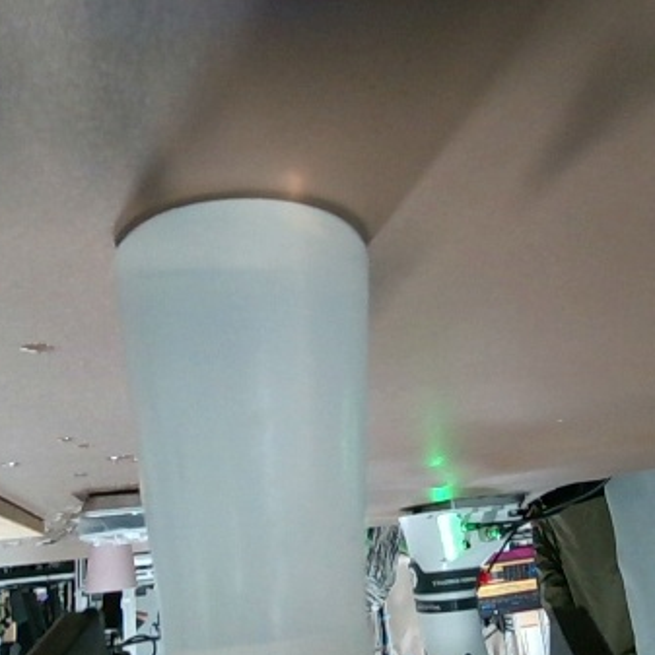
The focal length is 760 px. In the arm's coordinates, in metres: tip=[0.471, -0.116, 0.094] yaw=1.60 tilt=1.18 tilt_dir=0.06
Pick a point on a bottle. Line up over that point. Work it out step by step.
Bottle: pixel (247, 494)
Where the gripper would land: (330, 617)
Offset right in the image ≈ -0.016 m
Offset up in the image ≈ 0.001 m
Image right, in the arm's axes = (cos(yaw), sin(yaw)) = (cos(1.60), sin(1.60)) = (-0.029, 1.000)
Image up, in the arm's axes = (-sin(yaw), cos(yaw)) = (-1.000, -0.029)
Move = offset right × image right + offset up × image up = -0.016 × (-0.029, 1.000) + 0.001 × (-1.000, -0.029) = (-0.001, -0.016) m
New position = tip + move = (0.471, -0.116) + (-0.001, -0.016) = (0.470, -0.132) m
Distance to move = √((-0.001)² + (-0.016)²) = 0.016 m
Lined up before the move (within 0.02 m)? 0.016 < 0.02, so yes
